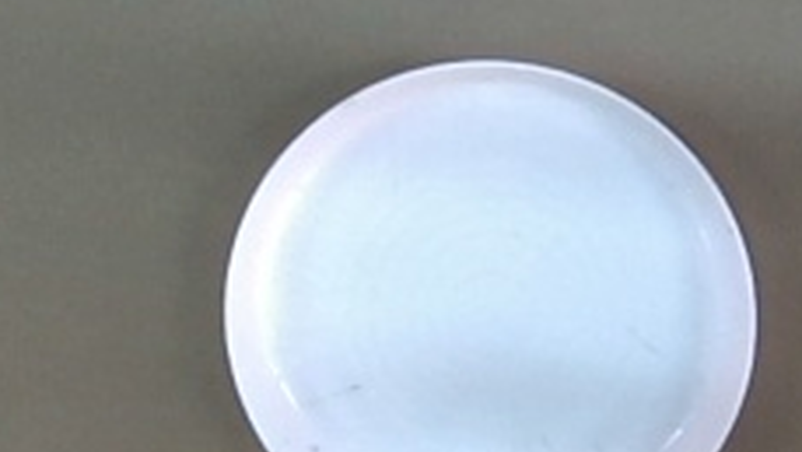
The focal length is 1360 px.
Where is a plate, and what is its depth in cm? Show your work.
Pixel: (488, 275)
Edge pixels: (225, 315), (754, 315)
Apparent size = 754 - 225 = 529 px
True size ≈ 18.4 cm
Depth = focal length · true size / apparent size = 1360 · 18.4 / 529 = 47.3 cm
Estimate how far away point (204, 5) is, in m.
0.462
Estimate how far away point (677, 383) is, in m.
0.484
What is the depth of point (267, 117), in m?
0.471
